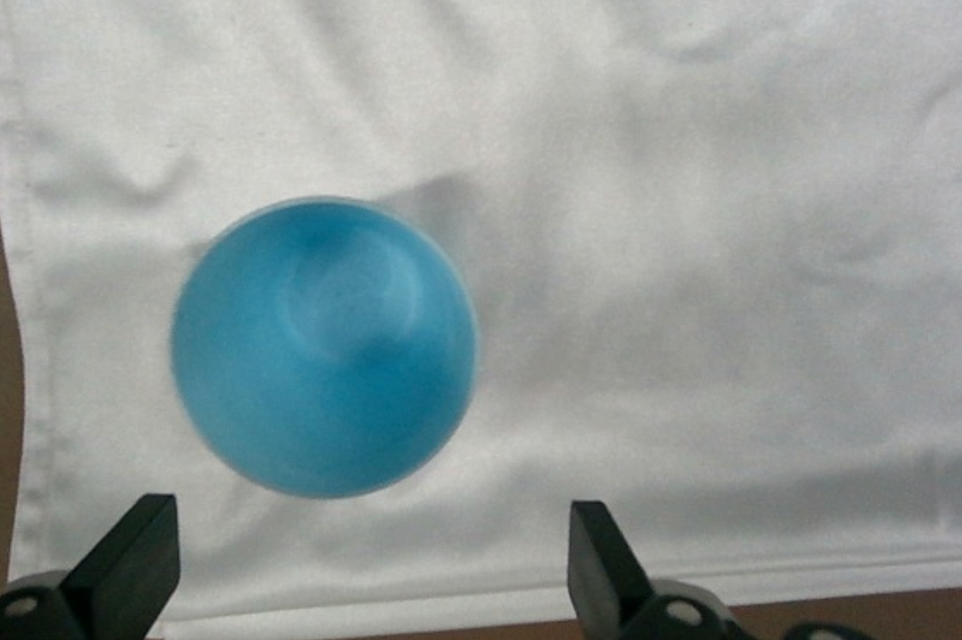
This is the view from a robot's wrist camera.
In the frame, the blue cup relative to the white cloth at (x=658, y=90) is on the left.
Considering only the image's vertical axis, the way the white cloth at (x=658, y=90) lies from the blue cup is up.
